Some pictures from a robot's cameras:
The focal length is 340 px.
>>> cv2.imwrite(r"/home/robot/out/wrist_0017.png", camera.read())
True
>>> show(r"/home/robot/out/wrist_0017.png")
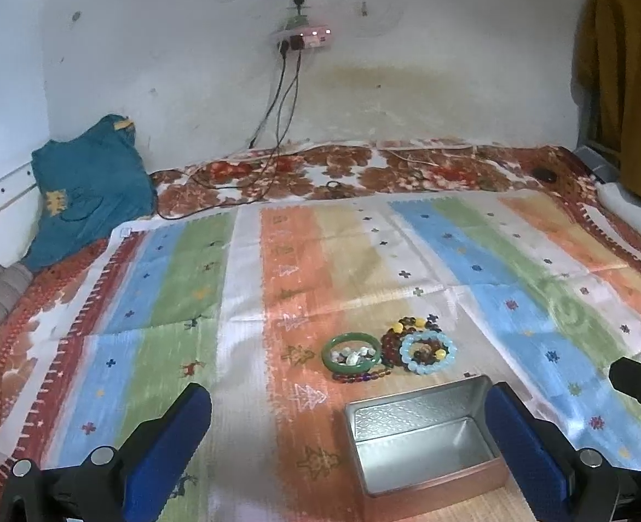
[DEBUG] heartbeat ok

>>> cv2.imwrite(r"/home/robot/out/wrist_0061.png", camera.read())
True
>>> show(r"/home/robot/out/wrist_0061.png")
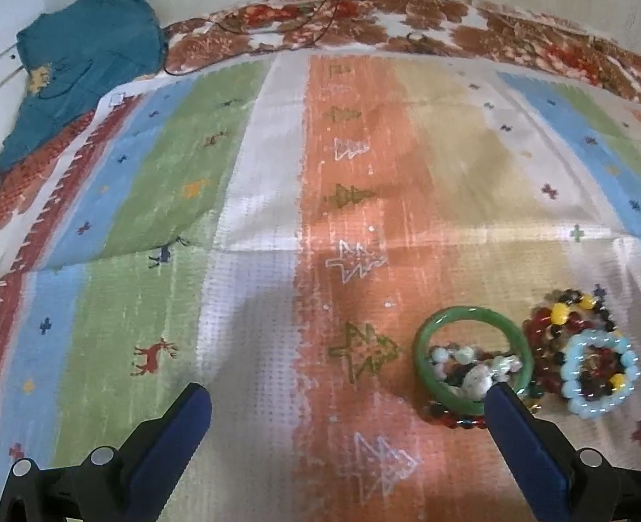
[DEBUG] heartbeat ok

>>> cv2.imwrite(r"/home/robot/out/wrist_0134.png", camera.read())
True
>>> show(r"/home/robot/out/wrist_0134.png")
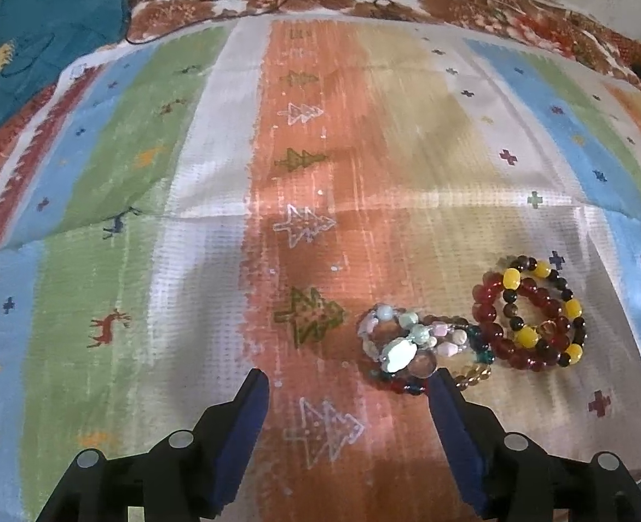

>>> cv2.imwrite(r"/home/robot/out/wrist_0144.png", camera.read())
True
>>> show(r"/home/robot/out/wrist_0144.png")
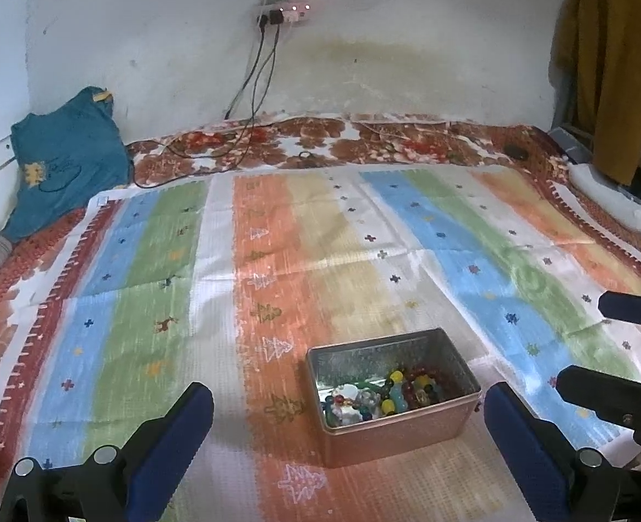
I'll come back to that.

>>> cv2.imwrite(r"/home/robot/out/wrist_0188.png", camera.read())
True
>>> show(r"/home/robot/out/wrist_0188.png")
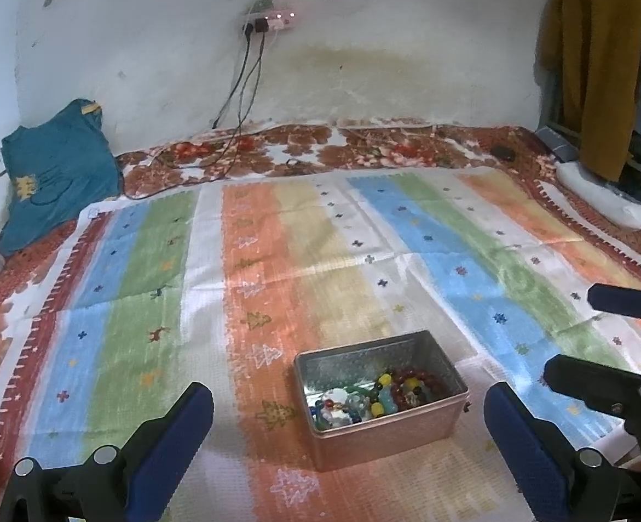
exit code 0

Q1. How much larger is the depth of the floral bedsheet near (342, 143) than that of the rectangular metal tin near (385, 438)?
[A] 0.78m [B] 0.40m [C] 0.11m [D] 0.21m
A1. A

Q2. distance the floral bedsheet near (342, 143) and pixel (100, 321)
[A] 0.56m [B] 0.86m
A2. B

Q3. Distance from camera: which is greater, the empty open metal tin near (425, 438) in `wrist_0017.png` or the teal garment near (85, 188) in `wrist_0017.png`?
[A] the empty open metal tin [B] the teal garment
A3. B

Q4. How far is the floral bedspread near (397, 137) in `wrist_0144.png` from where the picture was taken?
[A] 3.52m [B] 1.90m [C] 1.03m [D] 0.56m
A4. C

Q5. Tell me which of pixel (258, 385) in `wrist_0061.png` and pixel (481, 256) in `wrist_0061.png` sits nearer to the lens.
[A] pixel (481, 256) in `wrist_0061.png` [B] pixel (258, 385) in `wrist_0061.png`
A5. B

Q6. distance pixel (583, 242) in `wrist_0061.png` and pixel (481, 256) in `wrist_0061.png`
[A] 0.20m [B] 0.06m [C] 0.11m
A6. C

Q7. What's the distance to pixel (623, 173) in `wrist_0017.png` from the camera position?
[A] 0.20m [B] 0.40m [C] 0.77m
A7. C

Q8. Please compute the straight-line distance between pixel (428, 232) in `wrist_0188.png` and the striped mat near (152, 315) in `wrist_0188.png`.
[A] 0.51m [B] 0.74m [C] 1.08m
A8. A

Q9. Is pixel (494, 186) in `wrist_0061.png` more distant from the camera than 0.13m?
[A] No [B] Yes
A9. B

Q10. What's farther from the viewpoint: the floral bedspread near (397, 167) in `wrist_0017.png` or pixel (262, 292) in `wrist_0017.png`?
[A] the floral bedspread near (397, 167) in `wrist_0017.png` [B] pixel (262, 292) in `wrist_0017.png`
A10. A

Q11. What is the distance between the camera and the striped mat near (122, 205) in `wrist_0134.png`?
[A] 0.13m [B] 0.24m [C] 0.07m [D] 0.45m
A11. B

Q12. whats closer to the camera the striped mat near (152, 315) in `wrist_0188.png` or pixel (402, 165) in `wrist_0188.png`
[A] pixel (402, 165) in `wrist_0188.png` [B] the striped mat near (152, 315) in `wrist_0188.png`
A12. B

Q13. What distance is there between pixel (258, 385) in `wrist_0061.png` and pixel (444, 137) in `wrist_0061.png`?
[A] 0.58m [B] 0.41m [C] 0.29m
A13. C

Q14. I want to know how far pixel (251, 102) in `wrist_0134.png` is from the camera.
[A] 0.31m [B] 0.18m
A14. A

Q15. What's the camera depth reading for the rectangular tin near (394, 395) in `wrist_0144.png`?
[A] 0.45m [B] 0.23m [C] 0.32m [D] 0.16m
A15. C

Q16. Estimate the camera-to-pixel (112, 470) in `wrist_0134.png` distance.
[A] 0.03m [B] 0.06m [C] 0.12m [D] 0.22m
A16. B

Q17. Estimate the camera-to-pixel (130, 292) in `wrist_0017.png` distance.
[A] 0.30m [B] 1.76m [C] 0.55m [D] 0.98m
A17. C

